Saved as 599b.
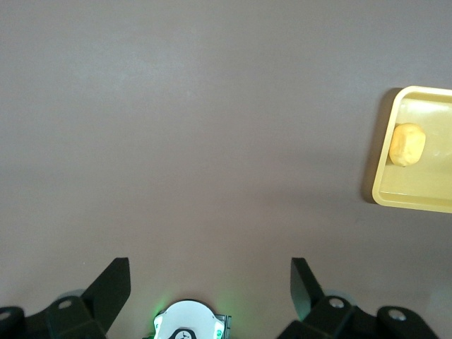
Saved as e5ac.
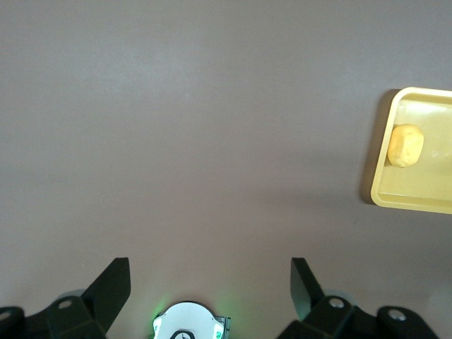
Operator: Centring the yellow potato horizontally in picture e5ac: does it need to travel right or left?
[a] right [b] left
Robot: [b] left
